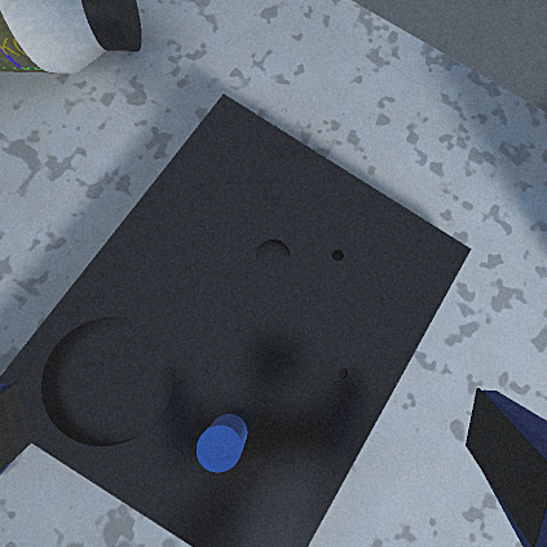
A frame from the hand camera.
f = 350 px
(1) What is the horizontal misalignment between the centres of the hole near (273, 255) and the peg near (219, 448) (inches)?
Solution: 2.9
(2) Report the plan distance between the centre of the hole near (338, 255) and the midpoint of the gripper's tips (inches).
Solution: 2.5
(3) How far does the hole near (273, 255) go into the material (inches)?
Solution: 0.2
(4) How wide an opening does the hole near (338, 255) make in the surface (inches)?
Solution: 0.2
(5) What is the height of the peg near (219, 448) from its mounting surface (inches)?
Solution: 0.9
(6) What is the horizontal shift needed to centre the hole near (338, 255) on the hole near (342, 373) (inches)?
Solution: 2.0
